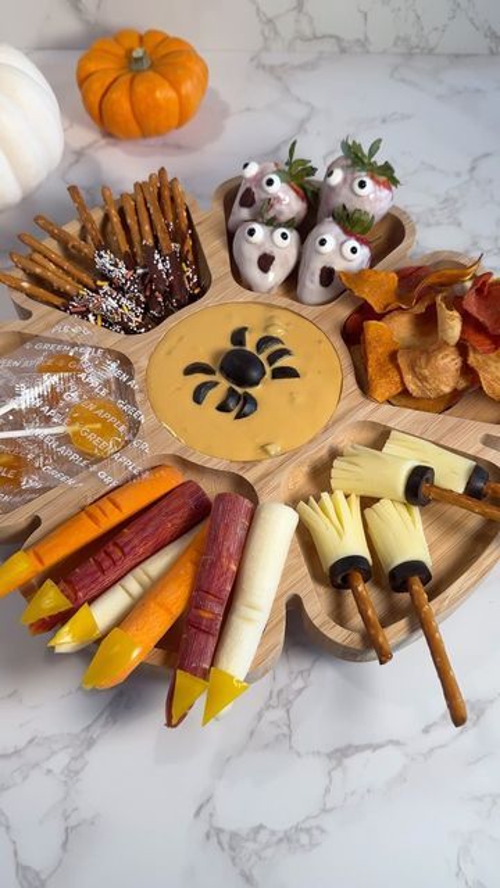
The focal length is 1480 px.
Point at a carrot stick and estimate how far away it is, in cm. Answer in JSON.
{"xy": [209, 602], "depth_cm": 62.9}
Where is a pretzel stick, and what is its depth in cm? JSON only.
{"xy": [438, 652], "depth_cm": 62.5}
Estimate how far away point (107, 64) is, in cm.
85.6
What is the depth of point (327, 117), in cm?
92.5
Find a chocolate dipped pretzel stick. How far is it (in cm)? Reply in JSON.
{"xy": [182, 221], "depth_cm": 78.6}
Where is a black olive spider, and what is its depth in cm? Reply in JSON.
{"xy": [243, 372], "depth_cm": 71.8}
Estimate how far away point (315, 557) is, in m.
0.676
